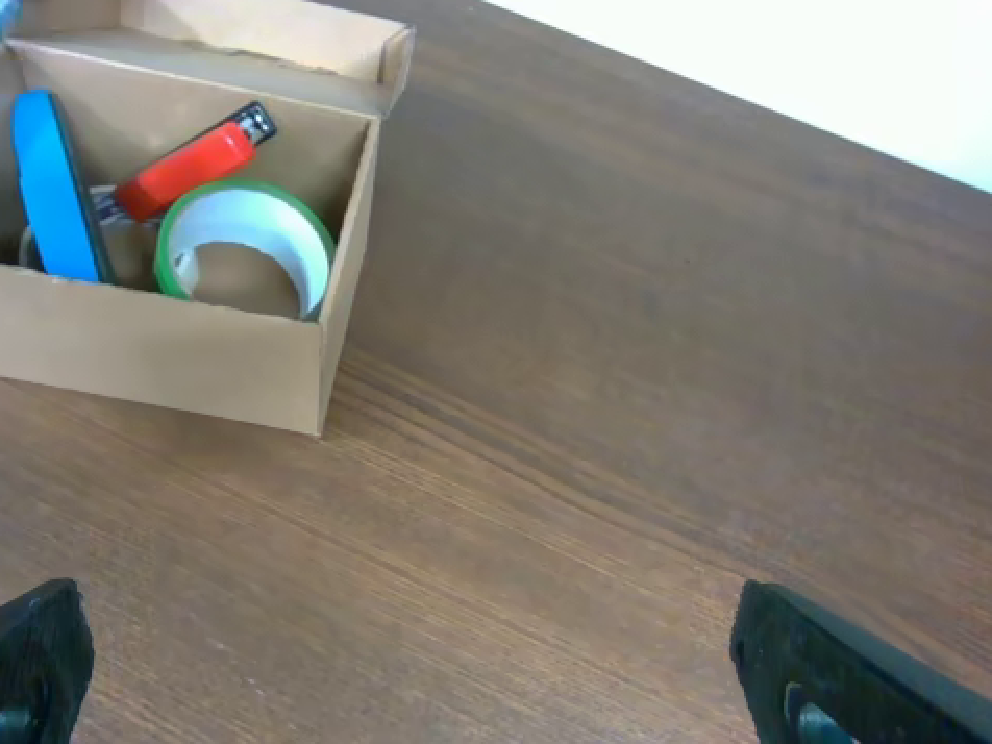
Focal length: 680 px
The planar move that aligns the end effector with the blue tape roll at pixel (59, 209) is 16.7 centimetres to the left and 0.8 centimetres up.
To aim the arm at the box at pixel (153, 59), jog it 14.3 centimetres to the left and 7.1 centimetres up.
Ignoring sideways offset, the green tape roll at pixel (244, 213) is ahead of the fingertips along the tool axis by 29.0 centimetres.
From the hand's current position, the green tape roll at pixel (244, 213) is to the left.
